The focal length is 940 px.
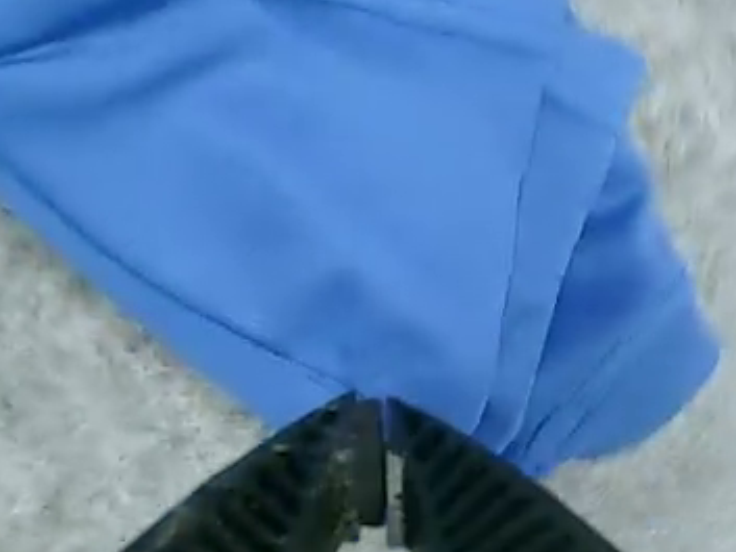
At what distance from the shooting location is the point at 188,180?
187 millimetres

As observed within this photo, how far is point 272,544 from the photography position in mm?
104

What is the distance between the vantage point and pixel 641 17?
232 millimetres

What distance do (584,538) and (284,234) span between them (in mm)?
105

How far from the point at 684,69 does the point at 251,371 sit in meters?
0.135

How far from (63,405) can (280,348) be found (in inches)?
1.93

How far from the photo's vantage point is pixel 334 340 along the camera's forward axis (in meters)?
0.196

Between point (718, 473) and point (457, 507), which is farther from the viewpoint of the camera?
point (718, 473)

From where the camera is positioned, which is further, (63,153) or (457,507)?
(63,153)

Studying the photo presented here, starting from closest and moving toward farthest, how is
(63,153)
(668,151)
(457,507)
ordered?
(457,507)
(63,153)
(668,151)

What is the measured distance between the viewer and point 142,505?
218 mm

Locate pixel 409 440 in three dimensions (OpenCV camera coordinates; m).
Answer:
(0.006, 0.022, 0.128)

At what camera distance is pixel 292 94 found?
0.621 ft

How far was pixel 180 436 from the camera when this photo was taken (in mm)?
217

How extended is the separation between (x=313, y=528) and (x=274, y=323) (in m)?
0.088

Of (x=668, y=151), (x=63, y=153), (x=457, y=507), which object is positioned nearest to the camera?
(x=457, y=507)

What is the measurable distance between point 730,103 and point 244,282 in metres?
0.141

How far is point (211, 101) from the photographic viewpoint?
0.609 ft

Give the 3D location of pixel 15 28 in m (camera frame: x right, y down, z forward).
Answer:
(-0.062, -0.044, 0.174)

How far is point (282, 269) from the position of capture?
0.192 meters

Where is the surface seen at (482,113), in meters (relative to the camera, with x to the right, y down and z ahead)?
(0.024, -0.034, 0.200)

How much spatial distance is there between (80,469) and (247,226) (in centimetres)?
6.8
